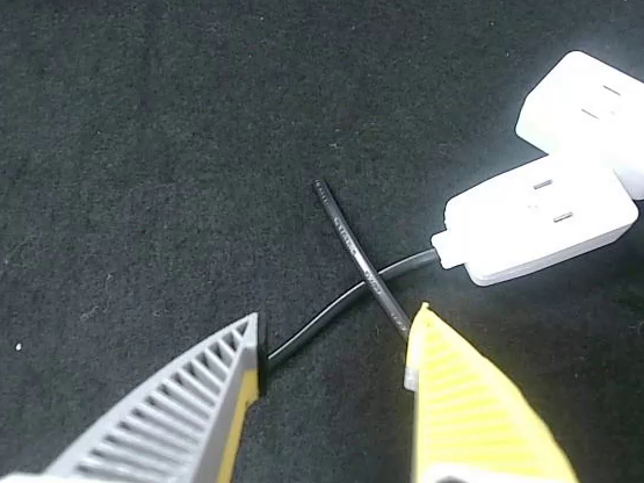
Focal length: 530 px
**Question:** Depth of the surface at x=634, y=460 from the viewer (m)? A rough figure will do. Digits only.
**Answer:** 0.15

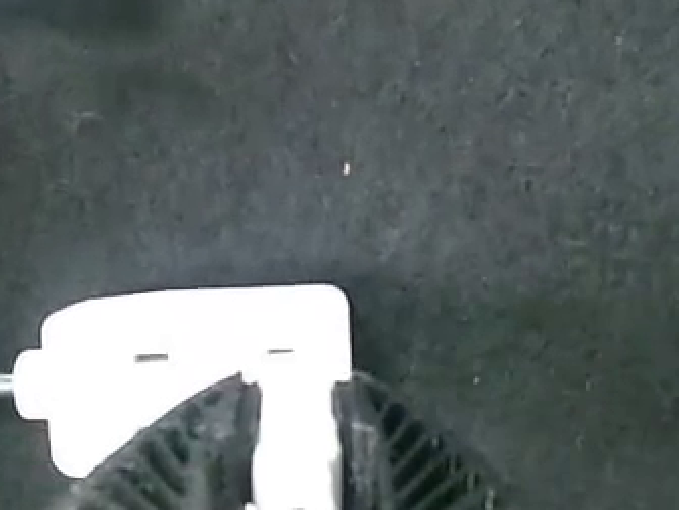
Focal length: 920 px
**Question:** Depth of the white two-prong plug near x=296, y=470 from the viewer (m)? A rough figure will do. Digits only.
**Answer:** 0.12

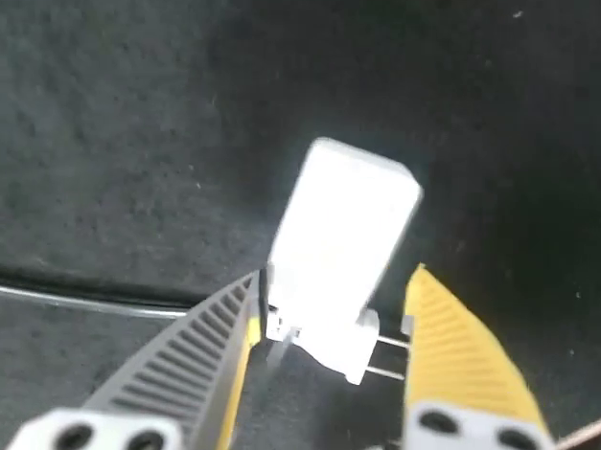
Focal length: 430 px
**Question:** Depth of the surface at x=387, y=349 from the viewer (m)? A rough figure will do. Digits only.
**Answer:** 0.16

